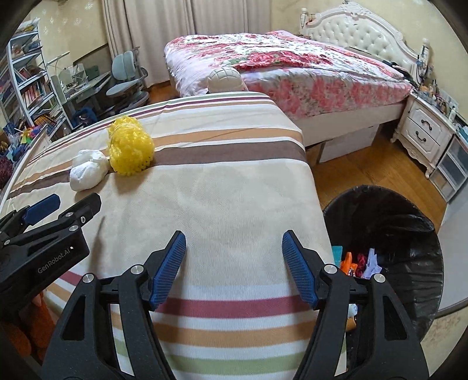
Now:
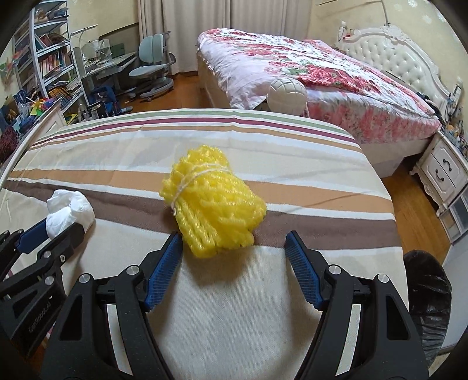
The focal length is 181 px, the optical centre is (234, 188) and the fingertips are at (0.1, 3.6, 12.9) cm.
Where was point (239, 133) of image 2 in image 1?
[167, 113]
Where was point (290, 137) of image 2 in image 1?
[203, 107]
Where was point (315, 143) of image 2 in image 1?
[225, 106]
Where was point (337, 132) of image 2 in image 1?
[251, 95]
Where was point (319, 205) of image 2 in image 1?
[208, 139]
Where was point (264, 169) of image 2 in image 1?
[175, 128]
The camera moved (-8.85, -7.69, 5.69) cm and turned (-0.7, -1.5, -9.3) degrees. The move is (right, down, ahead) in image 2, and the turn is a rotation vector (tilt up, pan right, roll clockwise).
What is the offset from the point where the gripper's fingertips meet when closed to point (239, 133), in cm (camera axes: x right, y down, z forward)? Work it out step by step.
Same point in image 1: (167, 113)
Lens distortion: too large to triangulate
Depth ≈ 20.6 cm
Right of the camera ≈ 0.6 cm
Down from the camera ≈ -6.5 cm
From the fingertips = (right, down, depth) - fingertips = (0.6, -6.5, 20.6) - (0.1, 3.6, 12.9) = (0.5, -10.1, 7.7) cm
Would closing now pinch that exact spot? no
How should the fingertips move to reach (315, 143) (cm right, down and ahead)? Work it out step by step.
Same point in image 1: (225, 106)
Lens distortion: too large to triangulate
Depth ≈ 20.2 cm
Right of the camera ≈ 9.9 cm
Down from the camera ≈ -5.6 cm
From the fingertips = (right, down, depth) - fingertips = (9.9, -5.6, 20.2) - (0.1, 3.6, 12.9) = (9.8, -9.2, 7.3) cm
Would closing now pinch that exact spot? no
